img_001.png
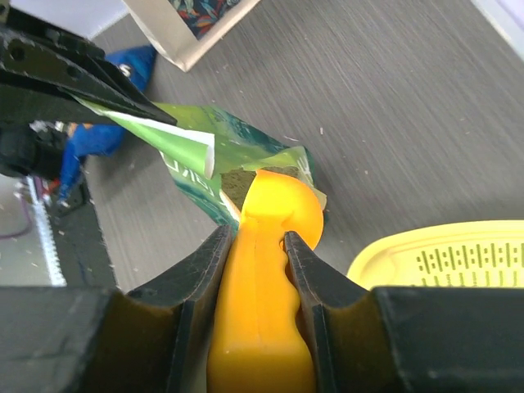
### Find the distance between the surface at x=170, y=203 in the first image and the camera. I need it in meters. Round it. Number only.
0.55

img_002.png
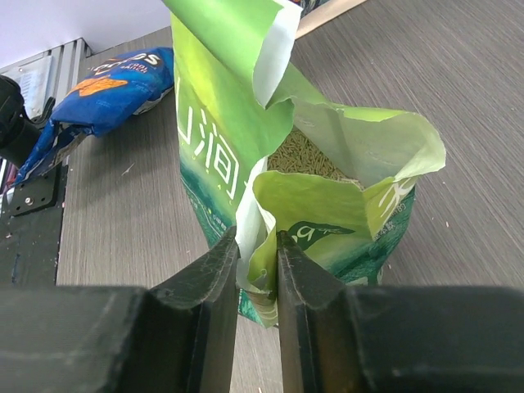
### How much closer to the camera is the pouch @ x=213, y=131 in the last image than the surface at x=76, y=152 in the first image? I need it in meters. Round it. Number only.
0.27

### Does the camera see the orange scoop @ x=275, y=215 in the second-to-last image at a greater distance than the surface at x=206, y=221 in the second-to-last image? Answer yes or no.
No

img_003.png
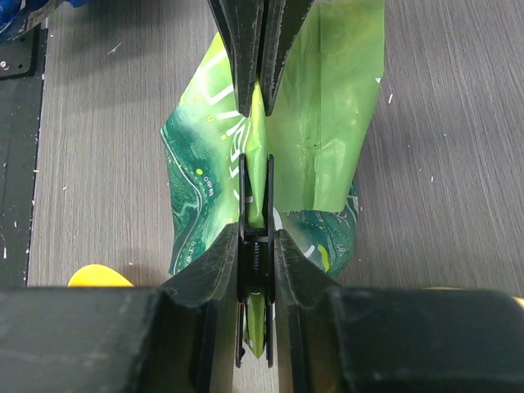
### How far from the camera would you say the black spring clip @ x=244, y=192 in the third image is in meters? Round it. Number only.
0.15

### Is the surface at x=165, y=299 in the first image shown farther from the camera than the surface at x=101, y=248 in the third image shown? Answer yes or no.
No

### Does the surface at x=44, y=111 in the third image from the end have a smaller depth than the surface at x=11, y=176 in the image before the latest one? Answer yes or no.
Yes

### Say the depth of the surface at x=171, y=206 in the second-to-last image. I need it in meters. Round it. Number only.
0.41

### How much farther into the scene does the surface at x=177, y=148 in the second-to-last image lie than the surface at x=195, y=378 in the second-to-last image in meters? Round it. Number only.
0.39

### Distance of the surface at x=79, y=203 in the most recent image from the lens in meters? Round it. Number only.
0.37

